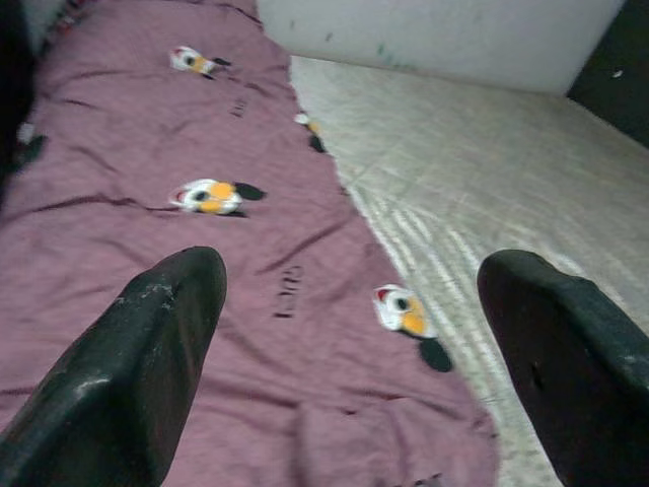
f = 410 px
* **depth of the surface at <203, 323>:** 3.5 in.
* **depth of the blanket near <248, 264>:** 20.5 in.
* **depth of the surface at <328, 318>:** 19.1 in.
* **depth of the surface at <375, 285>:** 21.7 in.
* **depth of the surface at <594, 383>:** 2.4 in.
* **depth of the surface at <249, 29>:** 40.6 in.
